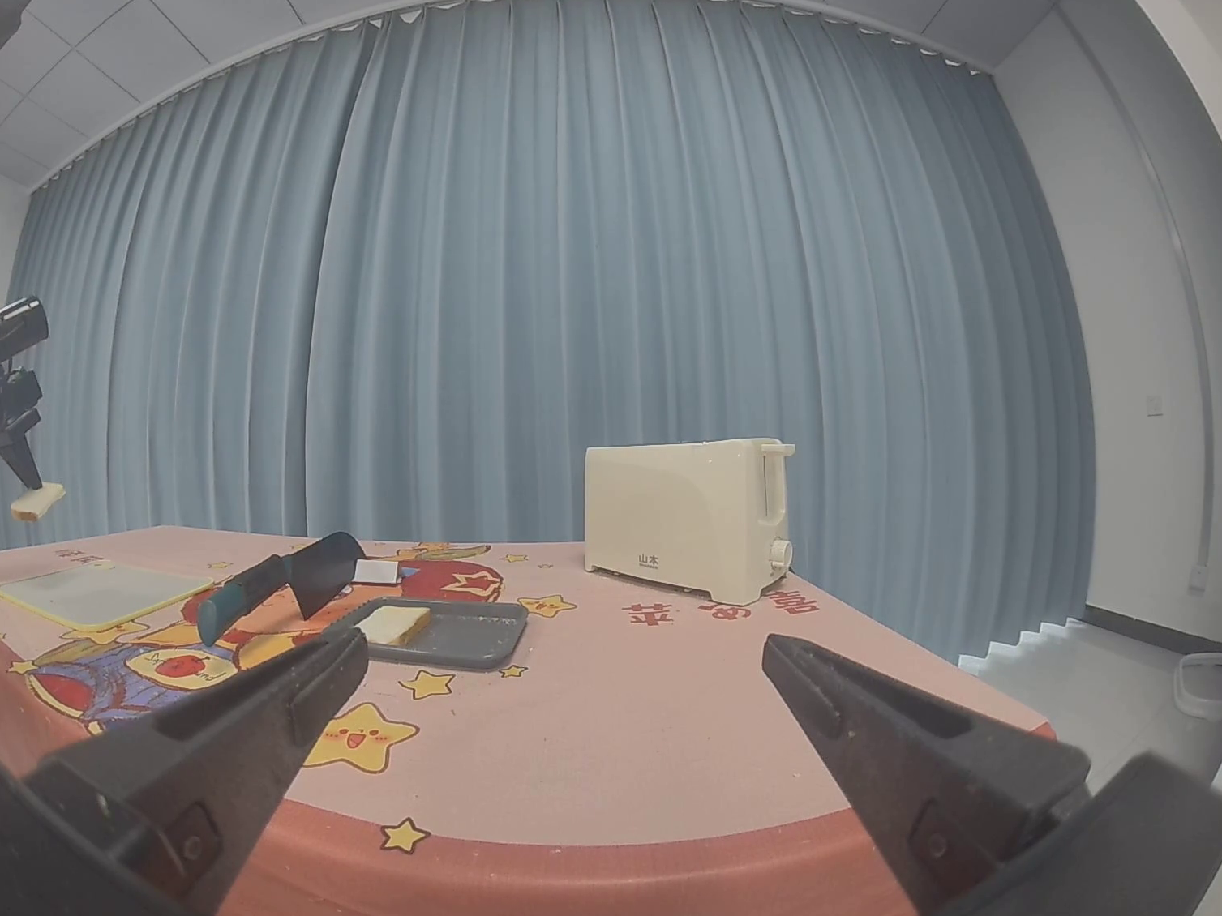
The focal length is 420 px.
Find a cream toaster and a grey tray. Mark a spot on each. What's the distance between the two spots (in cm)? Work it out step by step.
Cream toaster: at (685, 516), depth ≈ 41.3 cm
Grey tray: at (464, 637), depth ≈ 31.9 cm
Offset across the image ≈ 22.0 cm
Depth offset = 41.3 − 31.9 = 9.4 cm
Total distance = √(offset across the image² + depth offset²) = √(22.0² + 9.4²) = 23.9 cm
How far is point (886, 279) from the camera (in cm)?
120.7
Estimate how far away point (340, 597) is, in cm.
41.4
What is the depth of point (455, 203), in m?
1.27
